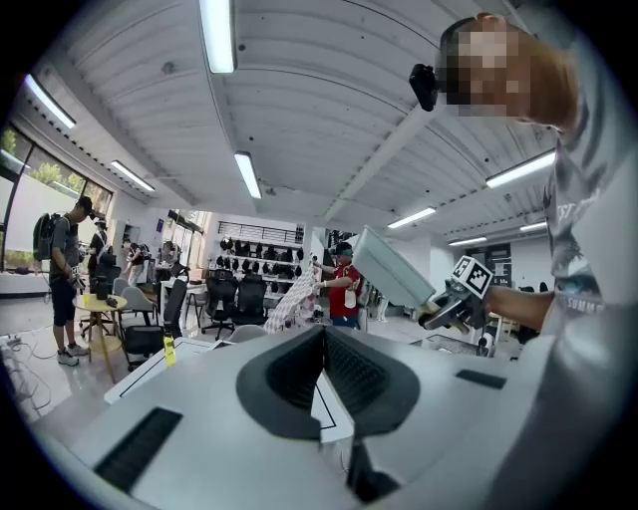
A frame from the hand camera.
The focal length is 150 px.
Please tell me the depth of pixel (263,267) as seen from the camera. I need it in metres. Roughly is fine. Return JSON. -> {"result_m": 3.24}
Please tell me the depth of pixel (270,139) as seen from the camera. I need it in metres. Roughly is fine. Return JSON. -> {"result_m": 1.64}
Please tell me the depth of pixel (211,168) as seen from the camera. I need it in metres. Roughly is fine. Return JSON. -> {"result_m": 2.16}
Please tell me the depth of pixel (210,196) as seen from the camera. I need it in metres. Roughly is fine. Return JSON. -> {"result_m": 3.19}
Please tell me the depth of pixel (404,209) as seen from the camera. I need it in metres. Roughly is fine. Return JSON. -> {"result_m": 3.22}
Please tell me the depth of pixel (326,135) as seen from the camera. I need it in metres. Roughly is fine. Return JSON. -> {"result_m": 1.56}
